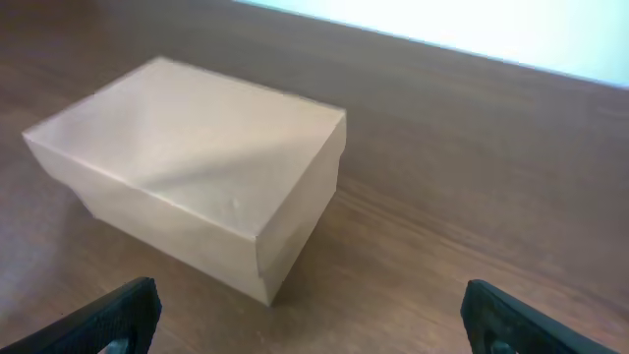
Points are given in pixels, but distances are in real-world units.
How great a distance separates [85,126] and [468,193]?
35.4cm

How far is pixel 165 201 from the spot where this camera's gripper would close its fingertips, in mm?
132

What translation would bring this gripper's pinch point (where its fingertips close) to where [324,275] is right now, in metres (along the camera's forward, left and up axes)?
(0.175, -0.011, -0.050)

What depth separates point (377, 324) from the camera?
243 mm

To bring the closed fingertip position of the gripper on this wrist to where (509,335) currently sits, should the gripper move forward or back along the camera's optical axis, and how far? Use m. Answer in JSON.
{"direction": "back", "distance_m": 0.021}

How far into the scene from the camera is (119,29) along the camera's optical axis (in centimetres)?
59.5

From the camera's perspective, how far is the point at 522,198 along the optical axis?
33.5 centimetres

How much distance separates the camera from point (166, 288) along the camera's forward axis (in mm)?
258

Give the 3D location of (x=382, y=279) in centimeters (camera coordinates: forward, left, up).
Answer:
(26.8, -6.0, -8.7)

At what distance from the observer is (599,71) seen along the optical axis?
1.638 feet

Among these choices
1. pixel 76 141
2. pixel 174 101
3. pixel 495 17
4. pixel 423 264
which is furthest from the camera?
pixel 495 17

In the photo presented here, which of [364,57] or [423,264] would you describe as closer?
[423,264]

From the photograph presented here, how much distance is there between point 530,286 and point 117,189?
0.331 metres

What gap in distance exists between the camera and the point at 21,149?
36.4 centimetres

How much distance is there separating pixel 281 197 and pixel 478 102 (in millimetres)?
388

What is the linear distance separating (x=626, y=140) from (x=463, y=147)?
22.1 cm

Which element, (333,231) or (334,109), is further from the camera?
(333,231)

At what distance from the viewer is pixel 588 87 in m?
0.496

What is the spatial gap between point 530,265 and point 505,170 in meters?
0.122

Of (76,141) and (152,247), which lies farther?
(152,247)

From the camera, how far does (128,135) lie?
22.9 cm

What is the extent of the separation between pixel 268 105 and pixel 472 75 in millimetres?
401

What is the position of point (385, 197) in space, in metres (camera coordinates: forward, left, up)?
(0.330, -0.077, -0.022)

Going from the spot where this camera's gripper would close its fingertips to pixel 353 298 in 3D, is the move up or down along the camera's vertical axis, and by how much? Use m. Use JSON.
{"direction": "down", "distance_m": 0.064}

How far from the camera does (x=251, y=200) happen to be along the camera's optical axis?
0.190m

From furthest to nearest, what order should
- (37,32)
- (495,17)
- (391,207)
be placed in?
1. (37,32)
2. (495,17)
3. (391,207)

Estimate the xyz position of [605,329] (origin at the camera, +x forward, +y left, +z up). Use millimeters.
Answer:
(245, -227, -119)
